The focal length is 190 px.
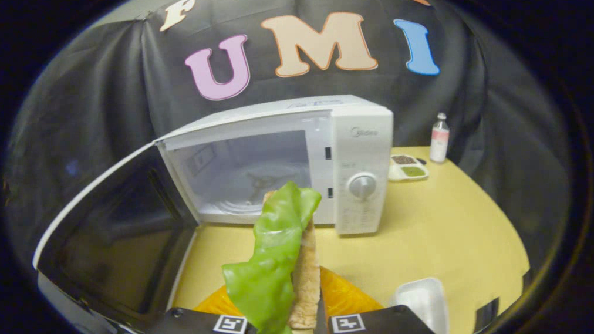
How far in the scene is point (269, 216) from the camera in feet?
0.367

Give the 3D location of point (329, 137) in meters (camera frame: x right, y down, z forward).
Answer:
(0.048, -0.050, 0.272)

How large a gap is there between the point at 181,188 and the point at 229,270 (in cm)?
34.9

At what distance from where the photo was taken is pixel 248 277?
0.070 meters

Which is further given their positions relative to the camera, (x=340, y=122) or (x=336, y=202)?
(x=336, y=202)

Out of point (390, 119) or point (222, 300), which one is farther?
point (390, 119)

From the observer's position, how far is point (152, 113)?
0.594 meters

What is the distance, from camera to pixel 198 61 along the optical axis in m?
0.557

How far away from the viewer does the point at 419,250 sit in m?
0.264

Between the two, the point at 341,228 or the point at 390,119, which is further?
the point at 341,228

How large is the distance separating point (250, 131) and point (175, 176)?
0.205 meters

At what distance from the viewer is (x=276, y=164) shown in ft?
1.540

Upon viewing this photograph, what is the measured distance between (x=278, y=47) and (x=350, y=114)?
53.7 cm

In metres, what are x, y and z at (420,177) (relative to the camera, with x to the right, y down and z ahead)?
(0.365, 0.024, 0.466)

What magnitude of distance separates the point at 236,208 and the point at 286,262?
32.5 cm

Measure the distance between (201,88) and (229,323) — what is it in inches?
31.35

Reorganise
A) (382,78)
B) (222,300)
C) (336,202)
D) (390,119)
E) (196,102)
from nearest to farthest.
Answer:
1. (222,300)
2. (390,119)
3. (336,202)
4. (382,78)
5. (196,102)

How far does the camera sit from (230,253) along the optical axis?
31.8 cm

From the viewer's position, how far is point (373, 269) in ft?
0.828

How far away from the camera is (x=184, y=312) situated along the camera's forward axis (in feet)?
0.162

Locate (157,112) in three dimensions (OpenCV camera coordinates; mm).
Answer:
(-570, -279, 593)

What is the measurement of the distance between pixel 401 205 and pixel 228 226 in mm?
417

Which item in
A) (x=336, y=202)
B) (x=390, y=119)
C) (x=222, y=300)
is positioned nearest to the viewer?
(x=222, y=300)
